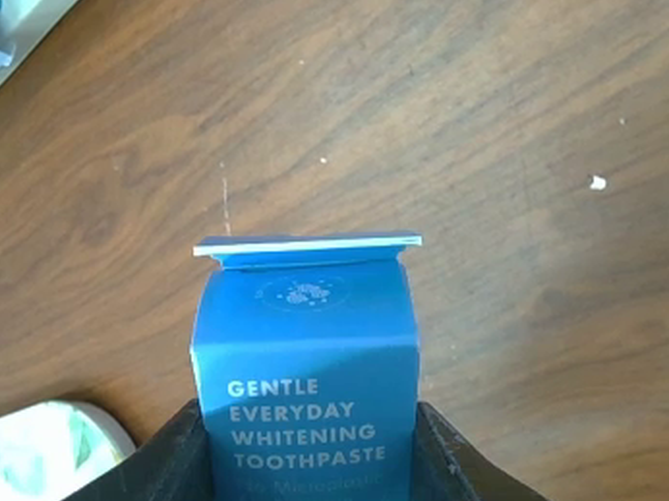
1. I need to know: is the spot at [144, 380] over 10 inches from the camera?
yes
2. distance camera the spot at [633, 244]
Answer in inches. Round it. Number only.
10
3. Okay, the spot at [82, 412] versus the spot at [600, 465]: which one's closer to the camera?
spot at [600, 465]
4. Distance of the spot at [144, 308] from the lens? Answer in inches. Round it. Number only.
15
5. Can you tell how far the spot at [536, 471] is from the camera? Answer in inches. Round it. Number only.
12
6. Quick one: depth of the spot at [138, 72]? Answer in inches. Round it. Number only.
13
